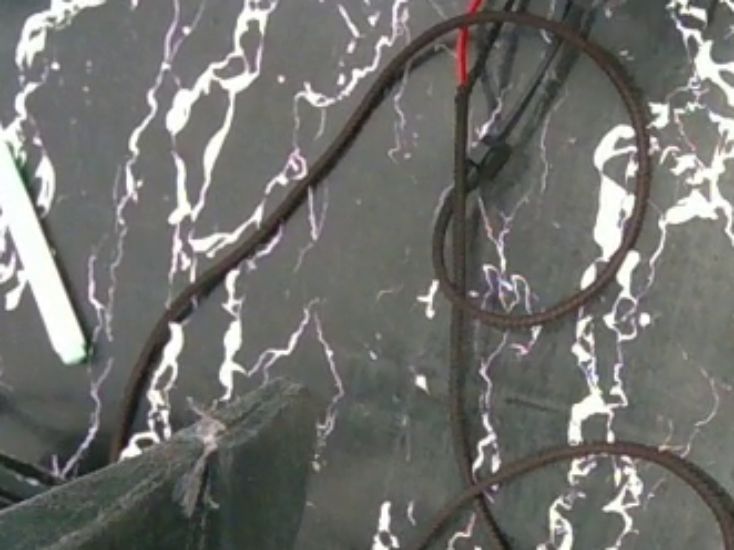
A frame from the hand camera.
depth of the spot at (x=351, y=402)
Roughly is fine. Answer: 418 millimetres
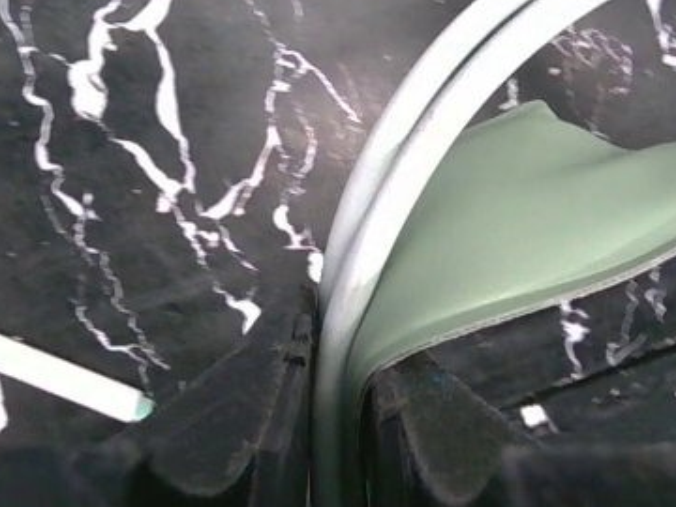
depth of the spot at (x=117, y=106)
Roughly is fine. Answer: 291 millimetres
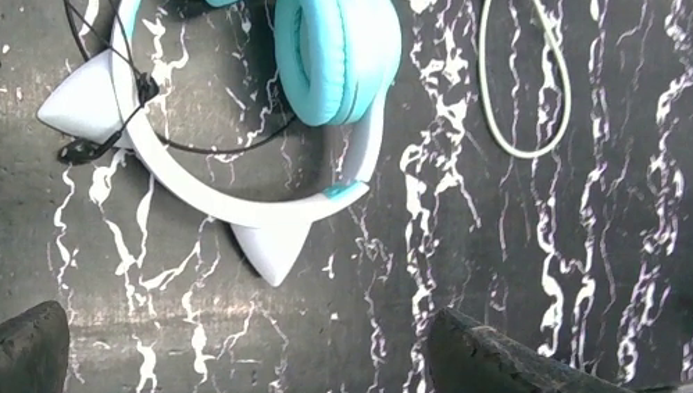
depth of the spot at (x=493, y=204)
Roughly is fine. Answer: 486 millimetres
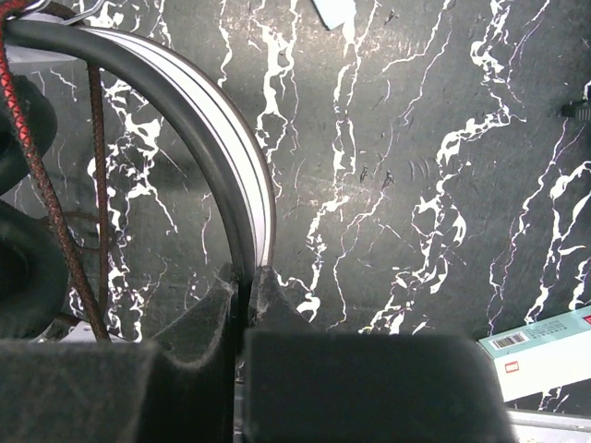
depth of the headband located at (x=245, y=198)
Roughly is fine. Answer: 126 millimetres
